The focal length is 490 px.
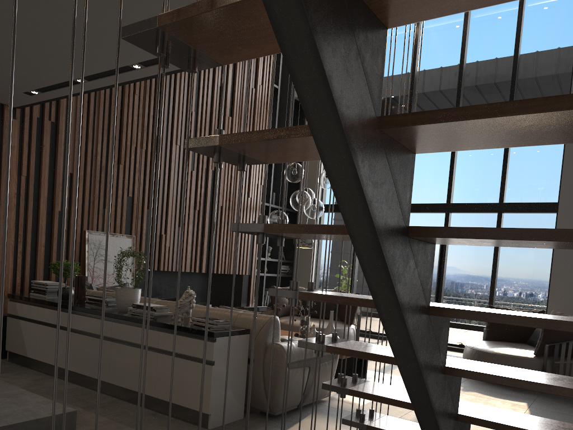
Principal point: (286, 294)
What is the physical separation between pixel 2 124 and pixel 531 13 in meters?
7.91

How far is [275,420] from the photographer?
382 centimetres

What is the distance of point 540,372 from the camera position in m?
1.77

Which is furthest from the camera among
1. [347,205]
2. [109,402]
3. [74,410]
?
[109,402]

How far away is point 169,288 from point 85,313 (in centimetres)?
349

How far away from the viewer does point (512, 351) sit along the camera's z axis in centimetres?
584

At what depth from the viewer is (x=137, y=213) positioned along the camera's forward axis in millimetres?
6581

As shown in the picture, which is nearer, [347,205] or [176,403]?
[347,205]

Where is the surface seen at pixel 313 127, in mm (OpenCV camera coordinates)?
(55, -344, 1007)

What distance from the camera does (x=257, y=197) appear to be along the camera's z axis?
8.65m

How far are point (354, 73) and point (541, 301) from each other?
7855 millimetres

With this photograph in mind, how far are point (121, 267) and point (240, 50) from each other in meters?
3.36

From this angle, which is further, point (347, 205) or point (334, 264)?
point (334, 264)

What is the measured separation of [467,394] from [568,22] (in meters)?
6.26

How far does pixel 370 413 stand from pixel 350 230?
64.7 inches

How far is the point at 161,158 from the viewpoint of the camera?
269 inches

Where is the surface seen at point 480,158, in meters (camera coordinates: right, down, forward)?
(3.29, -2.30, 8.30)

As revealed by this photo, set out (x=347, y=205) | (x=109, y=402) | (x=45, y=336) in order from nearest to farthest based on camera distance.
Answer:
(x=347, y=205) → (x=109, y=402) → (x=45, y=336)

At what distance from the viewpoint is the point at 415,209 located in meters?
8.83

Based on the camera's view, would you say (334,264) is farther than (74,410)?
Yes

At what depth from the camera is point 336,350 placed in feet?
6.53

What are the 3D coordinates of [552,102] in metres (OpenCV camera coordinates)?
(0.50, -0.36, 0.92)

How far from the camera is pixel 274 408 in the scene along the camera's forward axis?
377 cm
